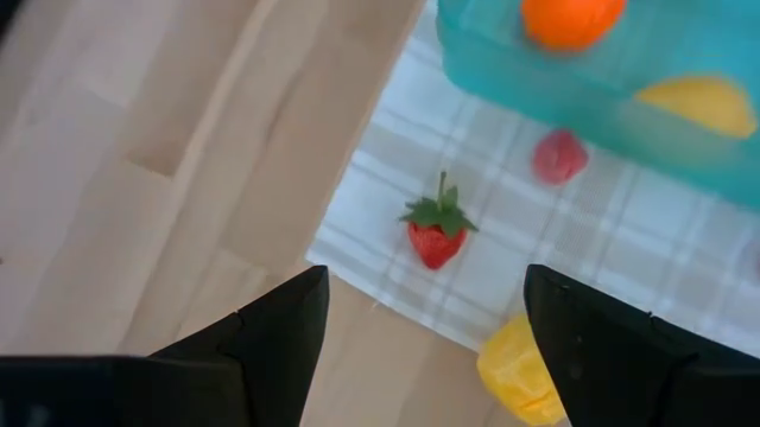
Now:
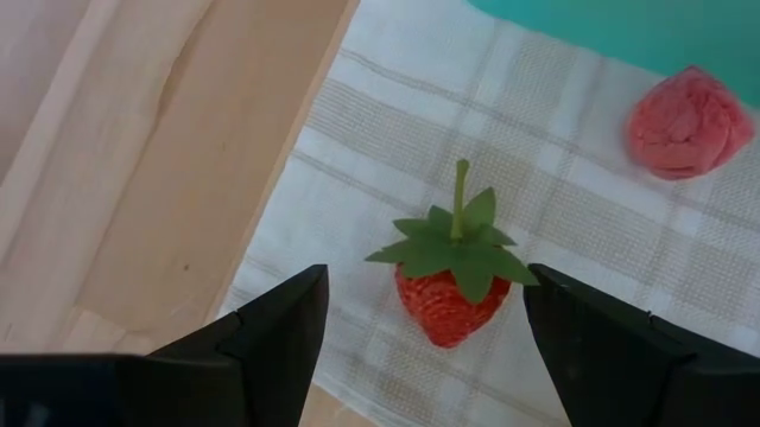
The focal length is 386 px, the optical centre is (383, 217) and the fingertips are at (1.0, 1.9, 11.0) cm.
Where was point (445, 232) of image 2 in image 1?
[433, 208]
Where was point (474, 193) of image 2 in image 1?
[448, 188]
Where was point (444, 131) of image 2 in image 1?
[435, 153]
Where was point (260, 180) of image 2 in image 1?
[331, 177]
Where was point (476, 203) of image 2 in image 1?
[449, 193]
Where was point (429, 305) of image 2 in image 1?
[426, 245]
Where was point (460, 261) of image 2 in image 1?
[442, 220]
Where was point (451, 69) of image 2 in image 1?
[440, 119]
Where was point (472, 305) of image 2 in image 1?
[448, 245]
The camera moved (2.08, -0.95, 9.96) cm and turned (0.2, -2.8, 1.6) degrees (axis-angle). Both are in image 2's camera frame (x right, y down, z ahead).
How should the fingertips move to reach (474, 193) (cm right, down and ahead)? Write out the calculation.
In image 1: (448, 188)
Lens distortion: small
With the camera's turn undone = (448, 188) rotated by (-0.2, 2.8, -1.6) degrees = (467, 187)
Parallax in x = 467 − 474 = -7 px, too small to triangulate
Depth ≈ 12.2 cm
Right of the camera = (x − centre x) × depth / focal length = (474 − 383) × 12.2 / 386 = 2.9 cm
Down from the camera = (y − centre y) × depth / focal length = (193 − 217) × 12.2 / 386 = -0.8 cm
Offset = (right, down, depth) − fingertips = (2.9, -0.8, 12.2) − (1.0, 1.9, 11.0) = (1.9, -2.7, 1.2) cm
If I closed now, would that point be between the fingertips? no
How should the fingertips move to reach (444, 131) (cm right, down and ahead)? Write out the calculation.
In image 1: (435, 153)
Lens distortion: small
With the camera's turn undone = (435, 153) rotated by (-0.2, 2.8, -1.6) degrees = (453, 152)
Parallax in y = 152 − 131 = 21 px
Pixels from centre = 152 − 217 = -65 px
Depth = (focal length × move down − pixels from centre × move ahead) / parallax = (386 × (-0.95) − (-65) × 9.96) / 21 = (-366.7 − (-647.4)) / 21 = 280.7 / 21 = 13.4 cm
Right of the camera = (x − centre x) × depth / focal length = (444 − 383) × 13.4 / 386 = 2.1 cm
Down from the camera = (y − centre y) × depth / focal length = (131 − 217) × 13.4 / 386 = -3.0 cm
Offset = (right, down, depth) − fingertips = (2.1, -3.0, 13.4) − (1.0, 1.9, 11.0) = (1.1, -4.9, 2.4) cm
If I closed now, would that point be between the fingertips? no
